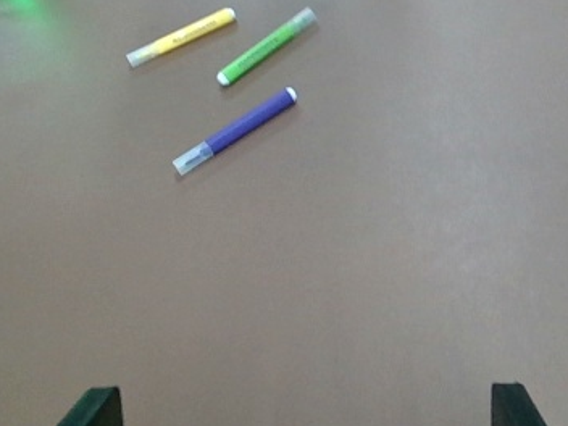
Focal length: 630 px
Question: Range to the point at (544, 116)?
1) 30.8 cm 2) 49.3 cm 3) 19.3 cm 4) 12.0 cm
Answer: 2

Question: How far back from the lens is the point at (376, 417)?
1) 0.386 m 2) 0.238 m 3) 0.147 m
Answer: 1

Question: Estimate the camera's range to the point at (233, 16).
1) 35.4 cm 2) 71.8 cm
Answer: 2

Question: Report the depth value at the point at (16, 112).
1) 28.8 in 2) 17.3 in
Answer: 1

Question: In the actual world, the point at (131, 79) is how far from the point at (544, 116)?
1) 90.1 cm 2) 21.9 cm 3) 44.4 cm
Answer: 3

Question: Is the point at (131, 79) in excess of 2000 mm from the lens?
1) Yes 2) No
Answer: 2

